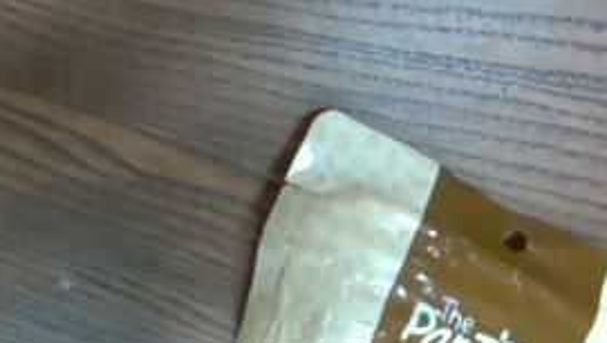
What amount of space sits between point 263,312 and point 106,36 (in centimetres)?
10.5

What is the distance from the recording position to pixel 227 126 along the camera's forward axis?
245mm

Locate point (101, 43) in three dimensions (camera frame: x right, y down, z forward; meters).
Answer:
(-0.067, -0.042, 0.235)

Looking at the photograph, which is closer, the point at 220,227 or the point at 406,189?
the point at 406,189

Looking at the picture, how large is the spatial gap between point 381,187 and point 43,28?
121 mm

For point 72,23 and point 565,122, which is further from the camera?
point 565,122

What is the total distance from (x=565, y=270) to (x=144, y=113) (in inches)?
5.75

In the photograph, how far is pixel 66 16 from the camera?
0.764 ft

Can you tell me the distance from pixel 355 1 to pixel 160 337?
134 mm

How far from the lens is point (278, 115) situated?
246 millimetres

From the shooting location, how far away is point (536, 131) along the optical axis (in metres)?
0.255

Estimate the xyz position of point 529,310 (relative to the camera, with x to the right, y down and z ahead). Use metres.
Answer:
(0.070, 0.044, 0.242)

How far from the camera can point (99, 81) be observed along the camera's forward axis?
0.780 feet

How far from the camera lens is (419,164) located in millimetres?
234

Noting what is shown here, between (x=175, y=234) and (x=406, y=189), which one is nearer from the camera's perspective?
(x=406, y=189)

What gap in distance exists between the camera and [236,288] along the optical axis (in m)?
0.256

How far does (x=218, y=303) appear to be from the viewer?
0.841 feet

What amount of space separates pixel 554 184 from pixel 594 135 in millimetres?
20

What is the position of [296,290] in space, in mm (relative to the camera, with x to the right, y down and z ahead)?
(-3, 37, 229)

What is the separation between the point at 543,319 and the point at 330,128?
9.2cm

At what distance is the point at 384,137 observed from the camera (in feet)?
0.769
